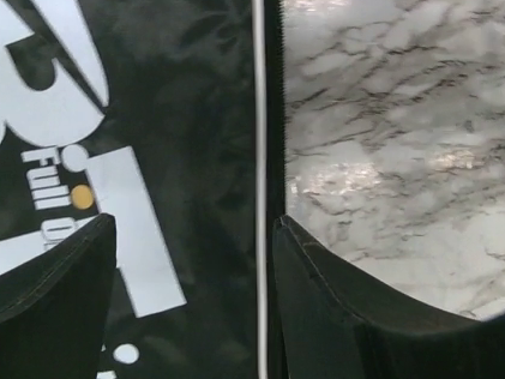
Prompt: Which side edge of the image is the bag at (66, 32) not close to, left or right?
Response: Right

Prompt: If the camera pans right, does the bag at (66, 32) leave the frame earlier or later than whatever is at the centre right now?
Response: Earlier

